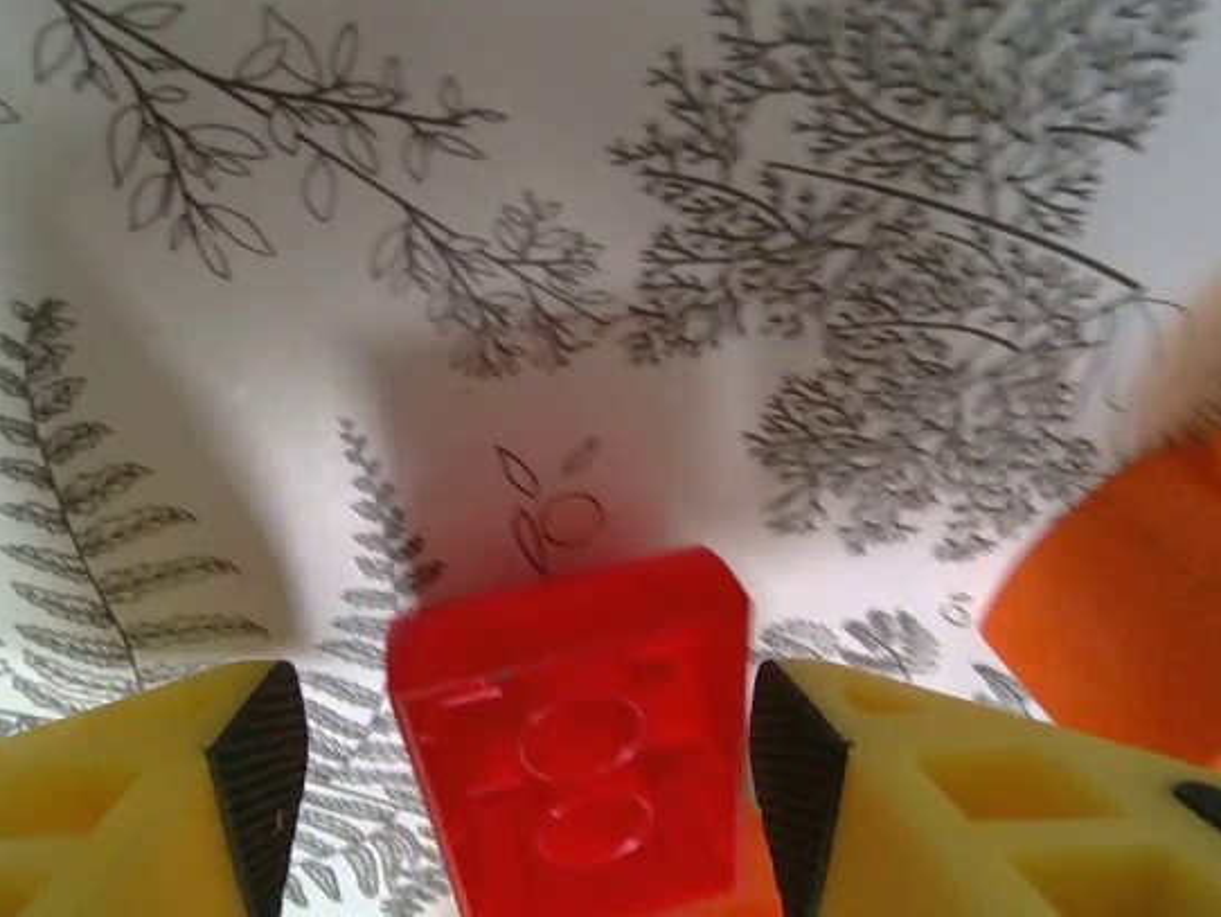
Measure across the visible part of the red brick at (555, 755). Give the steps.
Real size ≈ 3.1 cm
Edges: (419, 783), (743, 718)
Apparent size = √((743 − 419)² + (783 − 718)²) = 330 px
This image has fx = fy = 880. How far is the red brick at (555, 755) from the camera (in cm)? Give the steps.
Distance = focal length × real size / apparent size = 880 × 3.1 / 330 = 8.3 cm
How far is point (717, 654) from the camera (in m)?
0.078
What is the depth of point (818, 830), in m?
0.075
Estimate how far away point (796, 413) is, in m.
0.096
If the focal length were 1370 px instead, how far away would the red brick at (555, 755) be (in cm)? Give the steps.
Distance = focal length × real size / apparent size = 1370 × 3.1 / 330 = 12.9 cm
